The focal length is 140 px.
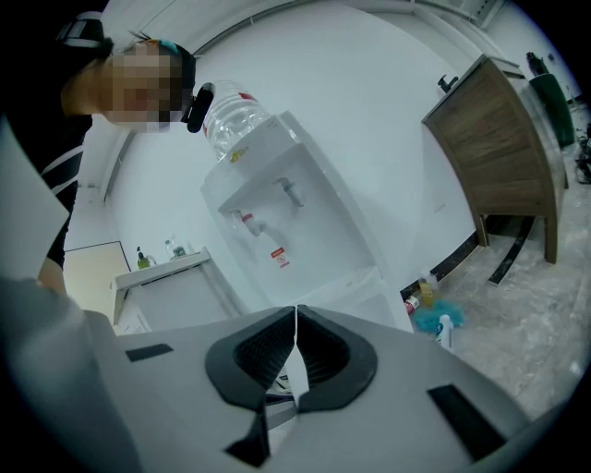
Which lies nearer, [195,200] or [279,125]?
[279,125]

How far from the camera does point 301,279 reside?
31.8cm

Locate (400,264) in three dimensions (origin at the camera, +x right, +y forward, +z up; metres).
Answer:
(0.493, 0.565, -0.139)

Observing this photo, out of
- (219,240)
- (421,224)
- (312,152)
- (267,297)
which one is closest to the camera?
(312,152)

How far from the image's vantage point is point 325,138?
1.863 ft

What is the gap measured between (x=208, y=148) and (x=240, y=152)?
0.69 m

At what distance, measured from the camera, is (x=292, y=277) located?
322 millimetres

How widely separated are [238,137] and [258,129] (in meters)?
0.13

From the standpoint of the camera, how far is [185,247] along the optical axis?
79.8 centimetres

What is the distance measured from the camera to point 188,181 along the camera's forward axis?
752mm

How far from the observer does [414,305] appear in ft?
1.59

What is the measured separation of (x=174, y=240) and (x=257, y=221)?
3.002ft

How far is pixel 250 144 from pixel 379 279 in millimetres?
401

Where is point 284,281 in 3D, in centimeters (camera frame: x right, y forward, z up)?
(-2.7, 32.6, -11.1)

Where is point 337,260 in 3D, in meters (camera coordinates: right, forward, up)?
(0.090, 0.293, -0.054)

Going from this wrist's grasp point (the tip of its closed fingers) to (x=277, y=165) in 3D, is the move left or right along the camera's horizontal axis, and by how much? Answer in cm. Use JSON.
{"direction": "left", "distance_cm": 3.3}

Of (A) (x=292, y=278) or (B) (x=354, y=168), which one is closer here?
(A) (x=292, y=278)

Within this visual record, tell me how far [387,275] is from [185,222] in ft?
3.54

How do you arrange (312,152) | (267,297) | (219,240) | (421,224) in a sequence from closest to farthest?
1. (312,152)
2. (267,297)
3. (421,224)
4. (219,240)

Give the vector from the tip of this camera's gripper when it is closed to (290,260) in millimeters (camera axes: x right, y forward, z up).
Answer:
(-6, 212, -6)

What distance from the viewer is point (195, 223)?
2.494 feet

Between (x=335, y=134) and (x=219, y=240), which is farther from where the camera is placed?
(x=219, y=240)

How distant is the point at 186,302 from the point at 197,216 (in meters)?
0.50

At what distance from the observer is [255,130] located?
26.8 cm

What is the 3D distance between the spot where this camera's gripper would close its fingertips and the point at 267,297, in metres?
0.24

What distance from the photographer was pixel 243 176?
0.939 feet

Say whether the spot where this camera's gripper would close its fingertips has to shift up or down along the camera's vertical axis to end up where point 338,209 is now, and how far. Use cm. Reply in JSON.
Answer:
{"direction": "up", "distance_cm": 10.5}
